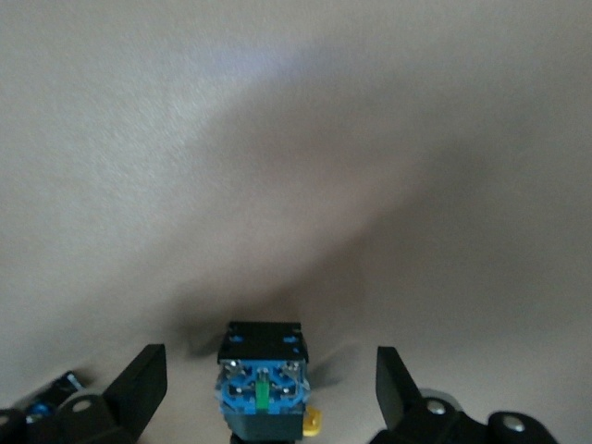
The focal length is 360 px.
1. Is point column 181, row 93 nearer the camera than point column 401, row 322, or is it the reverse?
point column 181, row 93
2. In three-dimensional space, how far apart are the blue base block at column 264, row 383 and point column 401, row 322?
~68 millimetres
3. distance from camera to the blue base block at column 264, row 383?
~138 millimetres
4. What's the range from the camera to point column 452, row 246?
~155 millimetres
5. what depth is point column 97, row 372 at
~168 millimetres
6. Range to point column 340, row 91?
~139 millimetres
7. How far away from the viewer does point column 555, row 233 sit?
~155 millimetres
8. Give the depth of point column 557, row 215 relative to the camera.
~153 millimetres
